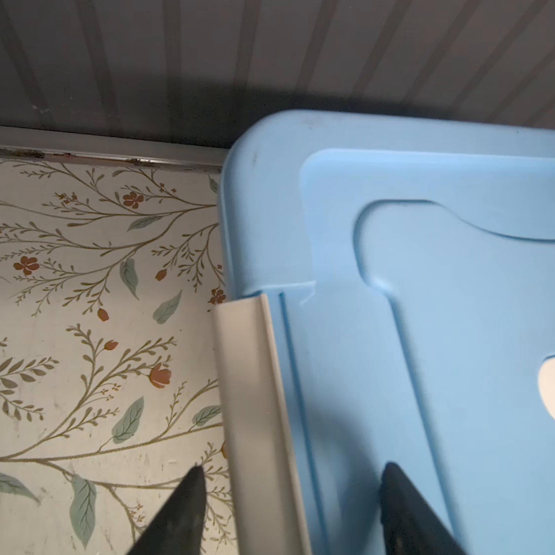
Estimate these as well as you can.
Where does the latch at (249, 387) sit, left or right, with respect to the gripper? Answer in JSON. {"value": "left"}
would 3.2cm of forward travel leave the gripper short of the latch at (249, 387)
Answer in JSON. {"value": false}
